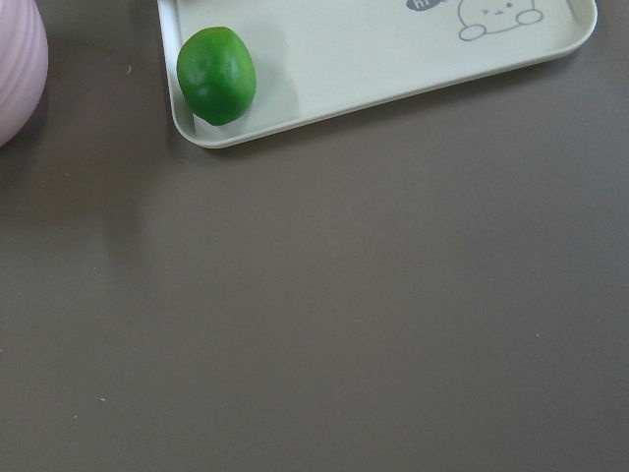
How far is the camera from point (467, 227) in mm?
300

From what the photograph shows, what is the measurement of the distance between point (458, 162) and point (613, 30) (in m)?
0.145

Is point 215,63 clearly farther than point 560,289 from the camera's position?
Yes

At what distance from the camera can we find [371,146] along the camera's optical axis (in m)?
0.325

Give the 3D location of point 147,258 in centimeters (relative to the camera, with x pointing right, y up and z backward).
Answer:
(-12.1, -1.4, -33.1)

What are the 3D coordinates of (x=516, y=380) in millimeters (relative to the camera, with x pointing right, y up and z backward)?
(121, -85, -274)

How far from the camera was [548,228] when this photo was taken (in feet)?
0.958

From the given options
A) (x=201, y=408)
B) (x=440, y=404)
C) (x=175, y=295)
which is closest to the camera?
(x=440, y=404)

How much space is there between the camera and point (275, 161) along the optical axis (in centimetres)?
33.4

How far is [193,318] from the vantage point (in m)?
0.315

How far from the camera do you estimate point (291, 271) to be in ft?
1.023

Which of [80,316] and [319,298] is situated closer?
[319,298]

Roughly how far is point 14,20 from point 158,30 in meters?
0.106

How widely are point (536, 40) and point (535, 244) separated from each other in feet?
0.485

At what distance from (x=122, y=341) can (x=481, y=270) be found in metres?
0.247

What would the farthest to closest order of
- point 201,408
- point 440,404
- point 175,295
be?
point 175,295 → point 201,408 → point 440,404

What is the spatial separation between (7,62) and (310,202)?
22.3 cm

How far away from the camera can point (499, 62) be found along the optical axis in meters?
0.321

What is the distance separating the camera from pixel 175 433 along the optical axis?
29.8cm

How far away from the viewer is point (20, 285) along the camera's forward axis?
34.2cm

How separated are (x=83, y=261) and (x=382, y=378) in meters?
0.232

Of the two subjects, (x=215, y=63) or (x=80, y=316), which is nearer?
(x=215, y=63)

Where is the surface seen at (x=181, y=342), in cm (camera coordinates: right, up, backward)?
(-9.1, -7.1, -31.2)
